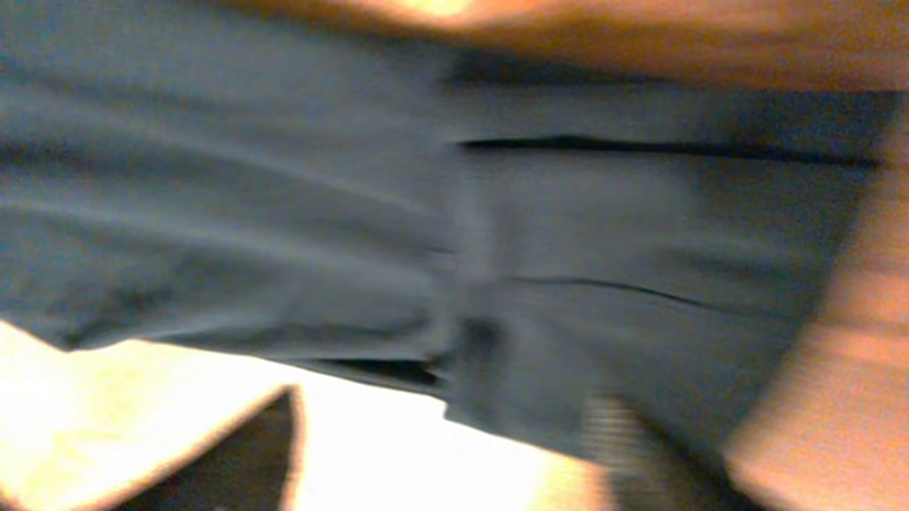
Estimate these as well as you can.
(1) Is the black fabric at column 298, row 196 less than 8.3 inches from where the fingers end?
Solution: Yes.
